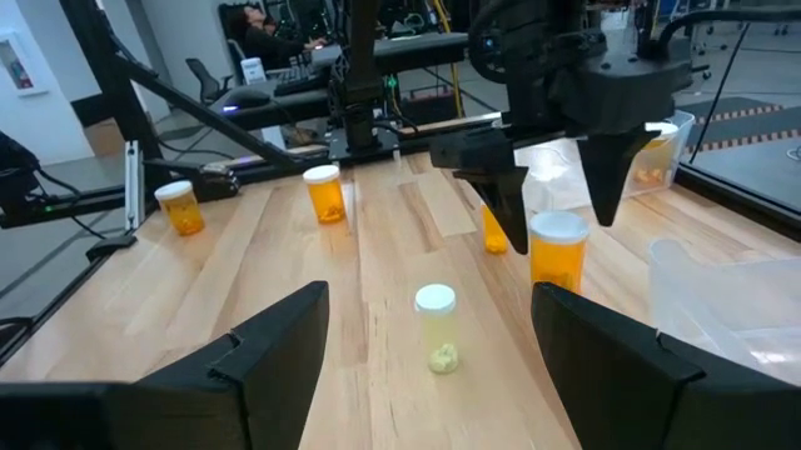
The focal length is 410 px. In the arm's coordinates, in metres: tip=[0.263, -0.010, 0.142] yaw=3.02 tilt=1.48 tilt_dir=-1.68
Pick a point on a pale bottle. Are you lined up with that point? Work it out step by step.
Pale bottle: pixel (436, 326)
Going straight down, the gripper lands: below the image
Offset right in the image ≈ -0.004 m
Offset up in the image ≈ 0.129 m
Image right, in the arm's axes = (cos(yaw), sin(yaw)) = (cos(3.02), sin(3.02)) = (-0.993, 0.121)
Image up, in the arm's axes = (-sin(yaw), cos(yaw)) = (-0.121, -0.993)
Move = offset right × image right + offset up × image up = -0.004 × (-0.993, 0.121) + 0.129 × (-0.121, -0.993) = (-0.012, -0.129) m
New position = tip + move = (0.263, -0.010) + (-0.012, -0.129) = (0.251, -0.139) m
Length of the move = √((-0.012)² + (-0.129)²) = 0.130 m
Lined up (within 0.02 m)? 0.130 ≥ 0.02, so no
